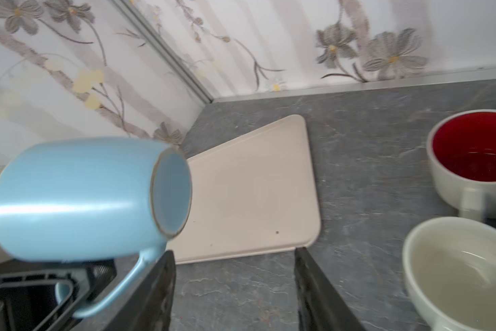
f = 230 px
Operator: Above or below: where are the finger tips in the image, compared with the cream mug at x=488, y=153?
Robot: The finger tips appear below the cream mug at x=488, y=153 in the image.
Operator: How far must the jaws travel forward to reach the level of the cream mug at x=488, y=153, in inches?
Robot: About 6.2 in, forward only.
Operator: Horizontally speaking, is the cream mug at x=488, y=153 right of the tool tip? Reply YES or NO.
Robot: YES
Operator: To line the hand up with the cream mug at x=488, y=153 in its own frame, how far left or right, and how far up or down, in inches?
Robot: Move the gripper 11.4 in to the right and 1.9 in down.
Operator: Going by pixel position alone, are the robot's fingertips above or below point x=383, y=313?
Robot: The robot's fingertips appear above point x=383, y=313 in the picture.
